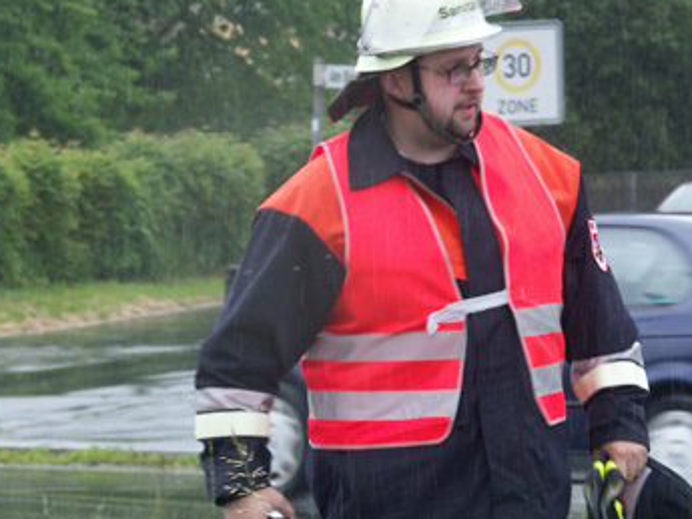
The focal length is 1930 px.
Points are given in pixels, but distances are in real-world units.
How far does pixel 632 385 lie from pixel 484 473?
1.43 ft

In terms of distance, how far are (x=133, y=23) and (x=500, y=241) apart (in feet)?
166

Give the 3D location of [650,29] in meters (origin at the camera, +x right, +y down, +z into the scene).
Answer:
(8.16, -6.17, 51.71)

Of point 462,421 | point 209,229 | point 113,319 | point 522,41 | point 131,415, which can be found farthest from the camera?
point 209,229

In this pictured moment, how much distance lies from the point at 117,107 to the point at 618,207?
1326 centimetres

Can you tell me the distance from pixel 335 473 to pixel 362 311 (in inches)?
12.2

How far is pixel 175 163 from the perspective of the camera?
1473 inches

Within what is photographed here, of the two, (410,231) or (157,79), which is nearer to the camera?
(410,231)

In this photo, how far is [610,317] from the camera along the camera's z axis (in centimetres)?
384

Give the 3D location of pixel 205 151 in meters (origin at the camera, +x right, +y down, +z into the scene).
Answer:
(-2.80, -2.16, 38.55)

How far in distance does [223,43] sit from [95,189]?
75.2ft

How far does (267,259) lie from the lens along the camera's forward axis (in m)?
3.58

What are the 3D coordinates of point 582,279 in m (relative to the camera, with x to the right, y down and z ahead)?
(0.48, 0.04, 3.87)

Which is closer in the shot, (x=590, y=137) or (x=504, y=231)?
(x=504, y=231)

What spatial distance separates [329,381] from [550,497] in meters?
0.47

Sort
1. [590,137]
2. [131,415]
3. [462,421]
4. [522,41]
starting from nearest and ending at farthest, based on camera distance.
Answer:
[462,421] < [522,41] < [131,415] < [590,137]

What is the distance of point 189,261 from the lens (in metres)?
37.3

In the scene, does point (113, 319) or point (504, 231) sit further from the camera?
point (113, 319)

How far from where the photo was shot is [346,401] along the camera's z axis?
360 cm

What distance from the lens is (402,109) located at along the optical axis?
370 cm

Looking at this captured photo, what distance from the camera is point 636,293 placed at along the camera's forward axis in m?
10.0

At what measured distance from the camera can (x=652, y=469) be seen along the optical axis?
3.81 m

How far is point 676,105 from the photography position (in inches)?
2138
